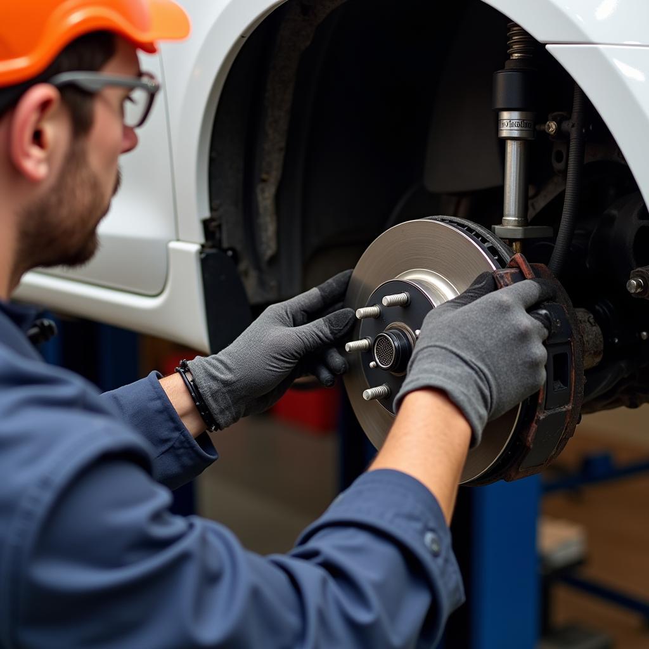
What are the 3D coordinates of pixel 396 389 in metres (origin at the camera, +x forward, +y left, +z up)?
(0.90, -0.08, -0.07)

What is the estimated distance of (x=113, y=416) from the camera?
646 mm

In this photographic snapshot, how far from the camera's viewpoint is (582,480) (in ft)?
10.6

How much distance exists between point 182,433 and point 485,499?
2.96 ft

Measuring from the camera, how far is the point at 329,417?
4.62 m

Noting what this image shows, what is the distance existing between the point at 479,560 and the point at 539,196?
977 mm

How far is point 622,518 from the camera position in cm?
355

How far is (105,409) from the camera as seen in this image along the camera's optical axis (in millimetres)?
630

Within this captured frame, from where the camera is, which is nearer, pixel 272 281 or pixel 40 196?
pixel 40 196

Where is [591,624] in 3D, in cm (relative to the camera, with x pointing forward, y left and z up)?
(274, -88, -99)

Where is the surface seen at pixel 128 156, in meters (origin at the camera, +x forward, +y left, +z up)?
(1.27, 0.30, 0.26)

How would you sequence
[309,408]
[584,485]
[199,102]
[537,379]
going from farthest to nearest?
[309,408], [584,485], [199,102], [537,379]

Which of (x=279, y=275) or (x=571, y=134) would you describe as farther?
(x=279, y=275)

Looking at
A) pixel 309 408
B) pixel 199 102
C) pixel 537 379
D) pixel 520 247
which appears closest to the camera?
pixel 537 379

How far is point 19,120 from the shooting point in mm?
603

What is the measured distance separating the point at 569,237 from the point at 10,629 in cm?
62

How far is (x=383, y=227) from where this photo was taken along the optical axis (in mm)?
1319

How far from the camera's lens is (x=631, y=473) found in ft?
11.1

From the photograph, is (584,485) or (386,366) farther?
(584,485)

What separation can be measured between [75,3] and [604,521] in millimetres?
3391

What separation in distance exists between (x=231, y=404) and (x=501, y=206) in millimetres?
462

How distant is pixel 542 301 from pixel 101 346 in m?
1.47

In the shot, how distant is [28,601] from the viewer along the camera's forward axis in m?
0.50
